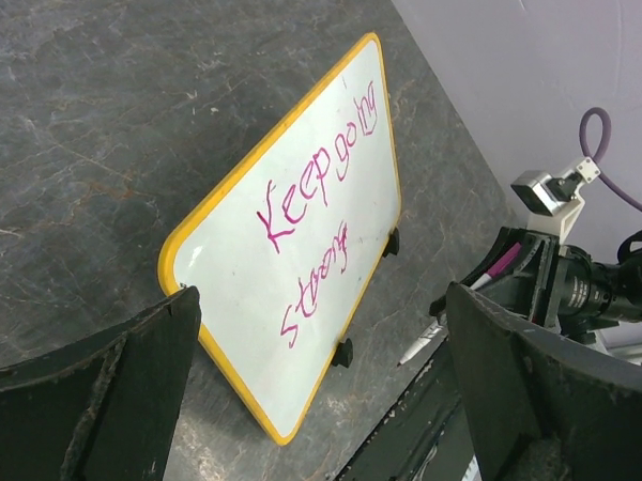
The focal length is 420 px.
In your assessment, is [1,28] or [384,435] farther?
[384,435]

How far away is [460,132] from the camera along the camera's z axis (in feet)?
2.45

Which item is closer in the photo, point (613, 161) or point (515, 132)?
point (613, 161)

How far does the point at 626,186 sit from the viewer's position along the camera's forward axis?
677 mm

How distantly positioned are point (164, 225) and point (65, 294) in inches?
3.56

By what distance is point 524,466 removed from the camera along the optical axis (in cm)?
9.3

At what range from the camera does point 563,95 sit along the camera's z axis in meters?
0.68

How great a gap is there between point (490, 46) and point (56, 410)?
0.81 m

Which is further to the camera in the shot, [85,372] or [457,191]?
[457,191]

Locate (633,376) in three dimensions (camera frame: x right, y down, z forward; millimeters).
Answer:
(55, 24, 72)

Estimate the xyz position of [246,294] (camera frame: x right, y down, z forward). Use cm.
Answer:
(-4.4, 3.2, 25.1)

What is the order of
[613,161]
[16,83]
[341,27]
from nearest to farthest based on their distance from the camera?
[16,83] < [341,27] < [613,161]

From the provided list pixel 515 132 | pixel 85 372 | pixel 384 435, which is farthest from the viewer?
pixel 515 132

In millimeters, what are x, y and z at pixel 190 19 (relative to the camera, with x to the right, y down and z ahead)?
(-139, -236, 446)

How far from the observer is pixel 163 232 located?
1.130 feet

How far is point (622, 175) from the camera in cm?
67.5

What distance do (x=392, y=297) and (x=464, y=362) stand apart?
14.13 inches

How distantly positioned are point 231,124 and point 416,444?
380 mm

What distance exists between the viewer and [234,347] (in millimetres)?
249

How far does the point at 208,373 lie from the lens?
1.071 feet

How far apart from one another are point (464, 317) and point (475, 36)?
2.429 feet

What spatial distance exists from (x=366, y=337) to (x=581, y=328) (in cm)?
24.7

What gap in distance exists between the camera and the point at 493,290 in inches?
14.88
